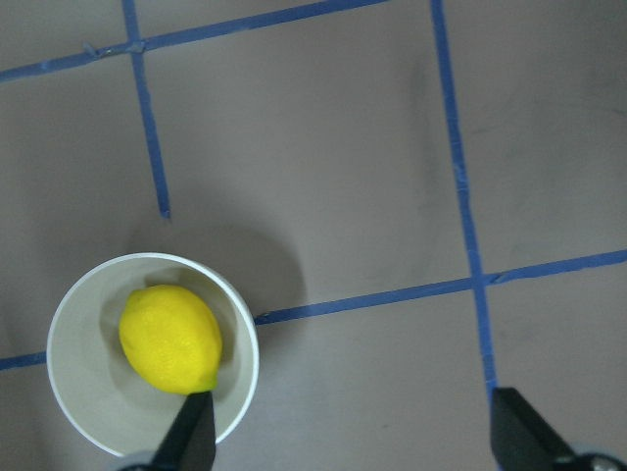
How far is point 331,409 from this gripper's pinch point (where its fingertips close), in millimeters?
246

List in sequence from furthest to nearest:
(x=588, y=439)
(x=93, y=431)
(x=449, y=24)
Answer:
1. (x=588, y=439)
2. (x=449, y=24)
3. (x=93, y=431)

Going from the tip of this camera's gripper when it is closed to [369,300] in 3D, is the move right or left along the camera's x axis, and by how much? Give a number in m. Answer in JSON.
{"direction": "right", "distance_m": 0.033}

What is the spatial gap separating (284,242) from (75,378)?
188 millimetres

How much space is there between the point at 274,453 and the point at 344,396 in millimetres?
80

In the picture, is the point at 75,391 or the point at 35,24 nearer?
the point at 75,391

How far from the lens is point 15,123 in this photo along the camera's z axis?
1.244ft

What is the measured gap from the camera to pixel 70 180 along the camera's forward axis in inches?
15.03

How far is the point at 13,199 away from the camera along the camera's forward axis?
385mm

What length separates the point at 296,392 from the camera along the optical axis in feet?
1.277

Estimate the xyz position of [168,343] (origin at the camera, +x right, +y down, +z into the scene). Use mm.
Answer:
(-109, 80, 337)

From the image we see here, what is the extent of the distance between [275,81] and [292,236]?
0.126m

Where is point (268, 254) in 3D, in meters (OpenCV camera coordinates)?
(-0.039, 0.016, 0.380)

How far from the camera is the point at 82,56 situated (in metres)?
0.372

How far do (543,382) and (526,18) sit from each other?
294 millimetres

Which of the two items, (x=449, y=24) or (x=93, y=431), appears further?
(x=449, y=24)

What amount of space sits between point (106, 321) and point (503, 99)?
0.363 meters

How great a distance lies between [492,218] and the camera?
0.370 m

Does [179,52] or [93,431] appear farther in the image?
[179,52]

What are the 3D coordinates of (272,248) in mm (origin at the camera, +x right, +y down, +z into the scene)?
(-36, 11, 380)

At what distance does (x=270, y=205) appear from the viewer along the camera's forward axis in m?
0.376

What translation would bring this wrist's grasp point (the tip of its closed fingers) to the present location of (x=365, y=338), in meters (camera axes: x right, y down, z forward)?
(0.030, 0.028, 0.222)

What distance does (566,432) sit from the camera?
0.382 m

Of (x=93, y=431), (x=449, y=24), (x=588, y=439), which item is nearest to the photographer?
(x=93, y=431)

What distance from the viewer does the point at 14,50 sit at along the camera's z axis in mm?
374

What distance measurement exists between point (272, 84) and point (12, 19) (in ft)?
0.733

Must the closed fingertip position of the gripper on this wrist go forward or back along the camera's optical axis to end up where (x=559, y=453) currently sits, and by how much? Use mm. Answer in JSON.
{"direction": "back", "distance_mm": 51}
